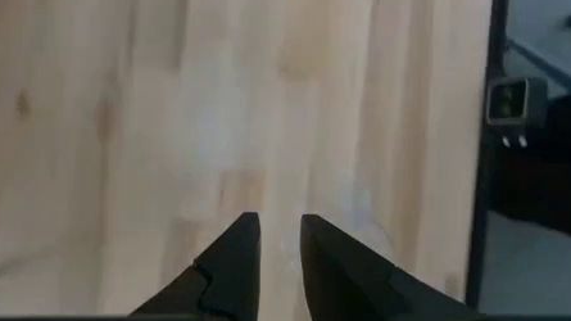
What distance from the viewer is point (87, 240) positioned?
1.126ft

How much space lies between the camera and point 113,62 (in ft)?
1.137

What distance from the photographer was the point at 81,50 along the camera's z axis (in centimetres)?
33.8

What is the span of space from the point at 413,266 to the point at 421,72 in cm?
20.0

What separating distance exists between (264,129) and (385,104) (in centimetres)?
12.9

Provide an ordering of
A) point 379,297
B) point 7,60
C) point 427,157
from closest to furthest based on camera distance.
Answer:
point 379,297, point 7,60, point 427,157

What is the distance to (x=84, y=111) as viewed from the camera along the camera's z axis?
34.0cm

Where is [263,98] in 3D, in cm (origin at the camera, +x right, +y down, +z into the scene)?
(-2.1, -5.8, 39.0)

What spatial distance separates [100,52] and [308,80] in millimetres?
191

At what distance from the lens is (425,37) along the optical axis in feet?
1.454

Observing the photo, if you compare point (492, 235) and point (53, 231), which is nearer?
point (53, 231)

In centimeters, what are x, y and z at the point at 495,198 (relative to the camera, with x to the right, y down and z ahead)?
(23.0, 4.2, 48.1)

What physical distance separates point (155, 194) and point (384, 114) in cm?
23.8

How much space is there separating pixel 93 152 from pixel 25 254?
103mm

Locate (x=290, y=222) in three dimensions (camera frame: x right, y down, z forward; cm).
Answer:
(0.4, 6.0, 40.1)

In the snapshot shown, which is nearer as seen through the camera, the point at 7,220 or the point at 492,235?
the point at 7,220

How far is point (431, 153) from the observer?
449mm

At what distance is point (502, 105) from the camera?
439mm

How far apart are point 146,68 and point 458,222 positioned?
1.165 ft

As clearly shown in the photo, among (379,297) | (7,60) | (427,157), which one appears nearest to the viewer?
(379,297)

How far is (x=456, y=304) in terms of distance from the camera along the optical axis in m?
0.065

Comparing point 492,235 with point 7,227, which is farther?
point 492,235

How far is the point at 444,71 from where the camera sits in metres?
0.451
